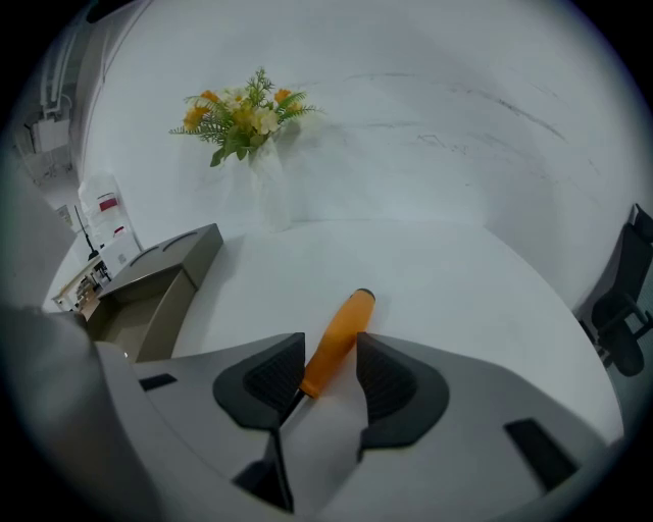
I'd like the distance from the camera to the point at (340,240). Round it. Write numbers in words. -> Eleven inches
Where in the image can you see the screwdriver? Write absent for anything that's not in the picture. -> (342,336)
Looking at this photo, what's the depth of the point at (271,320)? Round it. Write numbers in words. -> Five inches
